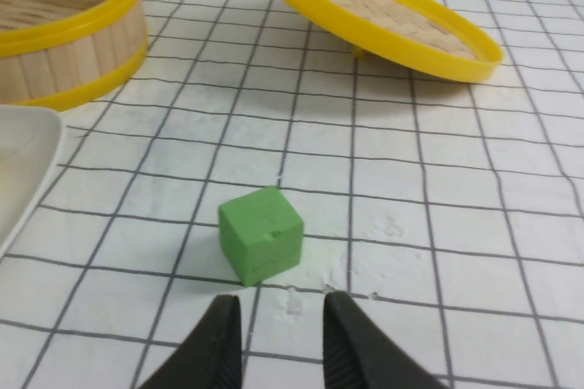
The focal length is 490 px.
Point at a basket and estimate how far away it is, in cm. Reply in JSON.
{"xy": [42, 53], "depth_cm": 34.6}
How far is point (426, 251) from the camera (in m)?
0.28
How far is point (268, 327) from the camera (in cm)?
24.3
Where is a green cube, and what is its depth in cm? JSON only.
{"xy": [261, 223], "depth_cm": 24.8}
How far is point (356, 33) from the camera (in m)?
0.34
